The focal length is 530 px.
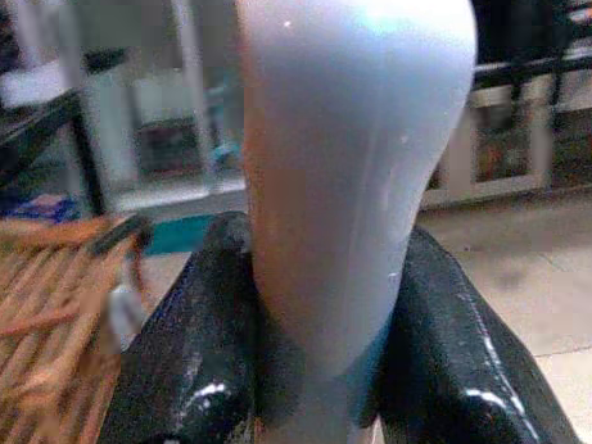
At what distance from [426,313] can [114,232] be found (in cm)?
103.3

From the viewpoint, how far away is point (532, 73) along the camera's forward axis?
100.8 cm

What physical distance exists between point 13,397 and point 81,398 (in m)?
0.231

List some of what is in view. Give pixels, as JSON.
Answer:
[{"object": "glossy broom handle", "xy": [348, 127]}]

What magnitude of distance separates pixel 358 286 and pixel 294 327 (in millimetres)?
10

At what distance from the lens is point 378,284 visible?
62 mm

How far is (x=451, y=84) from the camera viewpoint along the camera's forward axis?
6.0 centimetres

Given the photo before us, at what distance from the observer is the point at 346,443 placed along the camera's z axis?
81 millimetres

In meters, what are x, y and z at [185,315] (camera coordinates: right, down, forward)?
(-0.013, 0.011, 0.063)

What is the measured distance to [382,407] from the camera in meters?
0.079

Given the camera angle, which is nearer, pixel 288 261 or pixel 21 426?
pixel 288 261

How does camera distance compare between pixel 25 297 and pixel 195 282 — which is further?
pixel 25 297

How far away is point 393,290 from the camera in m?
0.065

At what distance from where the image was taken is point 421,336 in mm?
66

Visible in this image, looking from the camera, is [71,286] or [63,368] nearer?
[63,368]

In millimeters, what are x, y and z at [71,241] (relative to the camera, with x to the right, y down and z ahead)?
(-445, 40, 1018)

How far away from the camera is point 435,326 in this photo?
65mm
